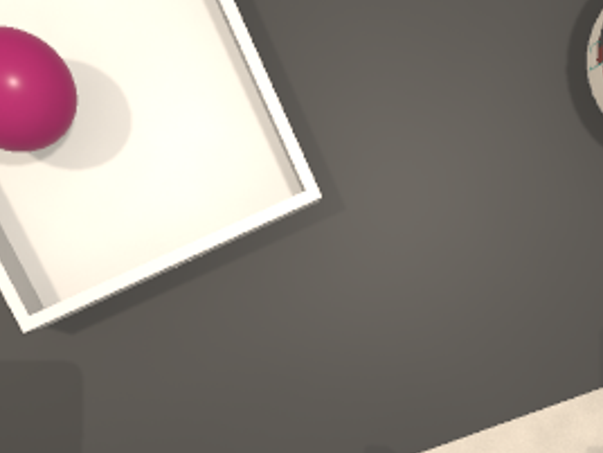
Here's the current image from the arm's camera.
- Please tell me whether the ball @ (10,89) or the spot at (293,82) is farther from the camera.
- The spot at (293,82) is more distant.
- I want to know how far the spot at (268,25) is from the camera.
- Its depth is about 9.5 in.
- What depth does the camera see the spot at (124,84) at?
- I'd estimate 9.3 in.
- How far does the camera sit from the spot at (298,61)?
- Roughly 9.5 in from the viewpoint.
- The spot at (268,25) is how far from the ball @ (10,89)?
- Close to 3.8 in.
